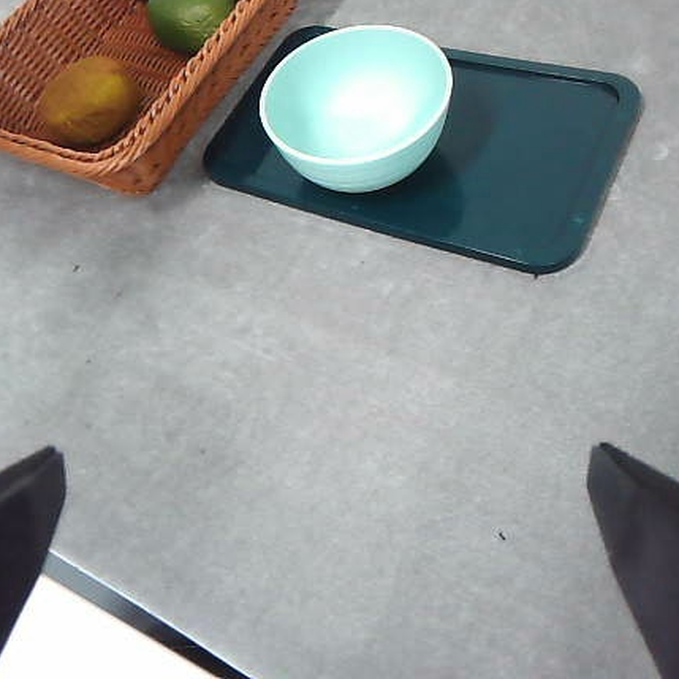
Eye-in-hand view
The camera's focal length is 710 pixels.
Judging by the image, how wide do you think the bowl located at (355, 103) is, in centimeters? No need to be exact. 12 cm.
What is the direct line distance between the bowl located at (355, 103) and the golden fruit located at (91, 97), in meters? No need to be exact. 0.18 m.
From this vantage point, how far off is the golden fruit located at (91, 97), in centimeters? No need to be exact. 50 cm.
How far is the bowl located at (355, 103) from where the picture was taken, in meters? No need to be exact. 0.49 m.
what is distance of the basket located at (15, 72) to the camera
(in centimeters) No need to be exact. 56 cm.
